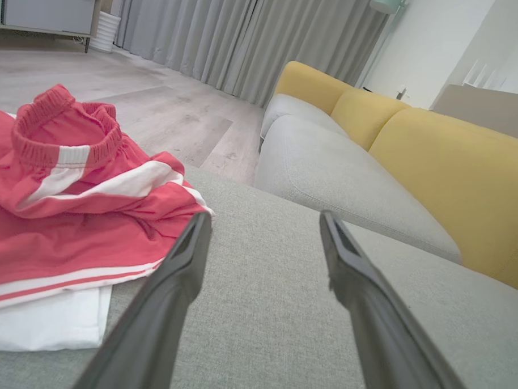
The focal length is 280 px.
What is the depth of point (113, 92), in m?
1.79
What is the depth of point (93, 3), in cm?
224.1
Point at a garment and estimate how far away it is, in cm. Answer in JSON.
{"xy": [14, 208], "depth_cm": 16.8}
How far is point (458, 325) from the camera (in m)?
0.33
